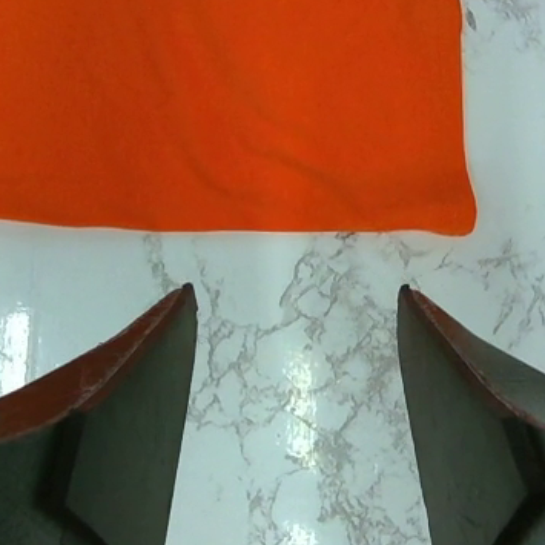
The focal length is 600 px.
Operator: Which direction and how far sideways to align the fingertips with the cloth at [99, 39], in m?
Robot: Left 0.105 meters.
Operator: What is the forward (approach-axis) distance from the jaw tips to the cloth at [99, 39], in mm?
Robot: Approximately 200 millimeters.
